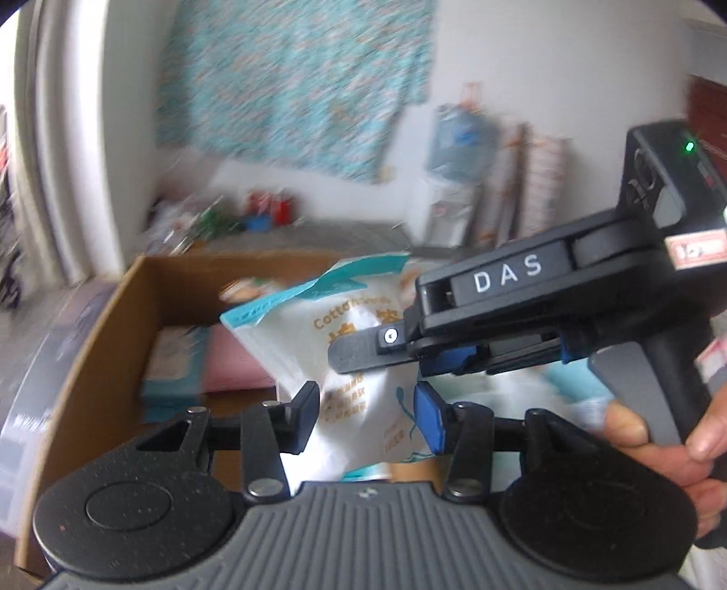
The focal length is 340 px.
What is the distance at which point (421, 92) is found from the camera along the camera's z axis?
1.469 metres

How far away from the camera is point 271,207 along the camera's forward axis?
169.8 centimetres

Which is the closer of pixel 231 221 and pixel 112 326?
pixel 112 326

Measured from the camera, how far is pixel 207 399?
0.328 meters

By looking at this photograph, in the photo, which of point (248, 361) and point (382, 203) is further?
point (382, 203)

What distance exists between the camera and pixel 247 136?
4.862 ft

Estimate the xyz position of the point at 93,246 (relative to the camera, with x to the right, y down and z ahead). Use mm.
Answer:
(-1228, -278, 1134)

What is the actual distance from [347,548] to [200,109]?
1.849 metres

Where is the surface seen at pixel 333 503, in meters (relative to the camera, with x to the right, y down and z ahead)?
(-0.006, 0.036, 0.056)

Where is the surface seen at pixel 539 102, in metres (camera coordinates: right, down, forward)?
(0.991, -1.185, 1.508)

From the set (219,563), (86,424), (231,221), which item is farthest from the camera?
(231,221)

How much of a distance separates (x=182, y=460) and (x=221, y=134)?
179.9 cm

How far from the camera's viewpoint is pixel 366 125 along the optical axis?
154.7 cm

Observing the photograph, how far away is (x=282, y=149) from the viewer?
61.31 inches

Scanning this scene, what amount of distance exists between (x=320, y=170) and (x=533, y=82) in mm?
1328

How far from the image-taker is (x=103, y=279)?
1.742 ft

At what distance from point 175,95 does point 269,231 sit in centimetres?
91.4

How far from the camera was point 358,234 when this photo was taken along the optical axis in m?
1.774

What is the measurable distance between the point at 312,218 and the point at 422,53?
1.094 m

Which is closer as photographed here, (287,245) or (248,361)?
(248,361)

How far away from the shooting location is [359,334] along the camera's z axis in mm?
138

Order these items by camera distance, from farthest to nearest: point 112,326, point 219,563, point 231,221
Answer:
point 231,221 > point 112,326 > point 219,563

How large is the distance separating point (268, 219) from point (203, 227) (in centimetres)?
34.9
